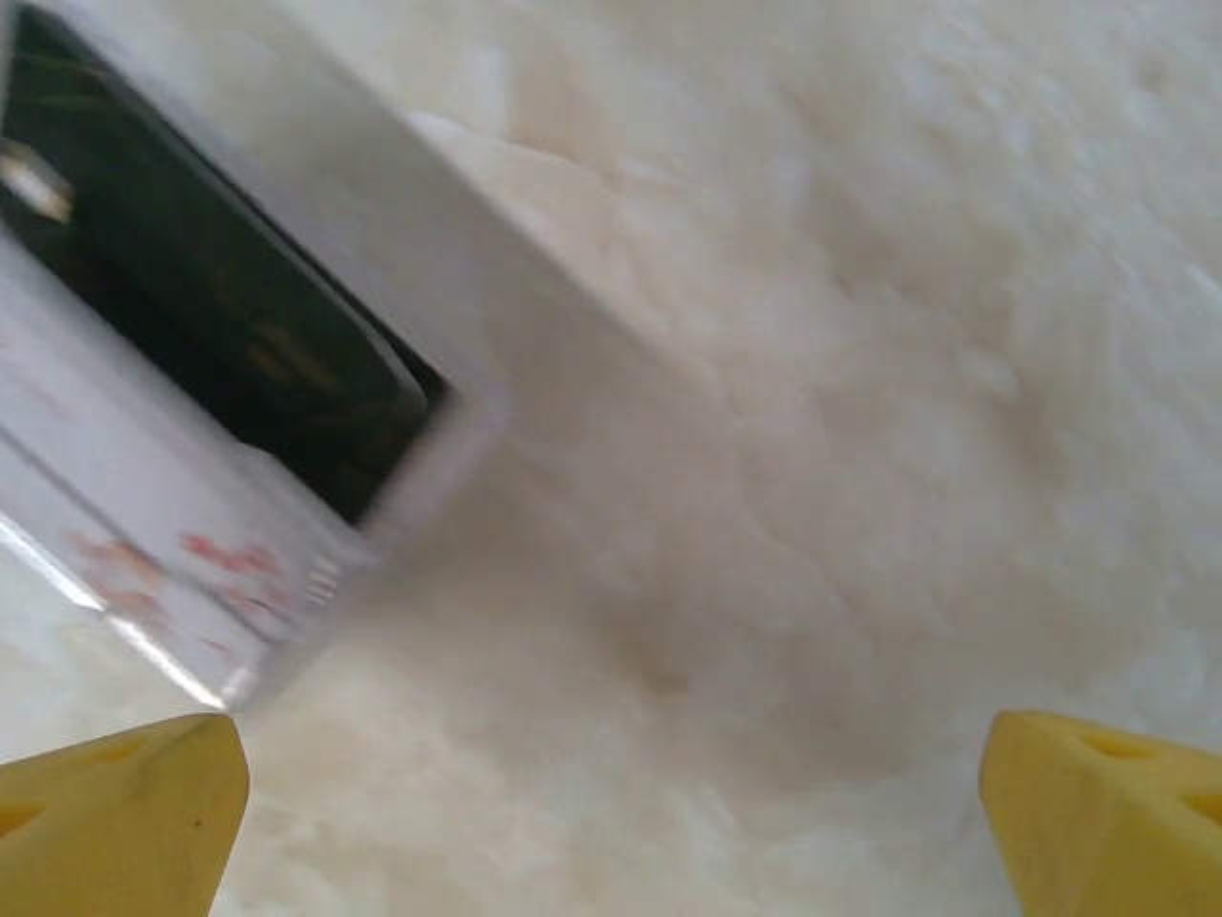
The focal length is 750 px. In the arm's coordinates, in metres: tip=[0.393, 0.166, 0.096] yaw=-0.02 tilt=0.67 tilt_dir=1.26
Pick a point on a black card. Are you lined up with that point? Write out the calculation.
Black card: pixel (210, 327)
Going straight down, the gripper lands at: (531, 685)
Offset right in the image ≈ -0.060 m
Offset up in the image ≈ 0.063 m
Image right, in the arm's axes = (cos(yaw), sin(yaw)) = (cos(-0.02), sin(-0.02)) = (1.000, -0.020)
Image up, in the arm's axes = (-sin(yaw), cos(yaw)) = (0.020, 1.000)
Move = offset right × image right + offset up × image up = -0.060 × (1.000, -0.020) + 0.063 × (0.020, 1.000) = (-0.059, 0.064) m
New position = tip + move = (0.393, 0.166) + (-0.059, 0.064) = (0.334, 0.230) m
Length of the move = √((-0.059)² + 0.064²) = 0.087 m
Lined up (within 0.02 m)? 0.087 ≥ 0.02, so no
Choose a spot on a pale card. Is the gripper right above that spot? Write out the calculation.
Pale card: pixel (153, 516)
Going straight down, the gripper lands at: (531, 685)
Offset right in the image ≈ -0.071 m
Offset up in the image ≈ 0.034 m
Image right, in the arm's axes = (cos(yaw), sin(yaw)) = (cos(-0.02), sin(-0.02)) = (1.000, -0.020)
Image up, in the arm's axes = (-sin(yaw), cos(yaw)) = (0.020, 1.000)
Move = offset right × image right + offset up × image up = -0.071 × (1.000, -0.020) + 0.034 × (0.020, 1.000) = (-0.070, 0.035) m
New position = tip + move = (0.393, 0.166) + (-0.070, 0.035) = (0.323, 0.201) m
Length of the move = √((-0.070)² + 0.035²) = 0.078 m
Lined up (within 0.02 m)? 0.078 ≥ 0.02, so no
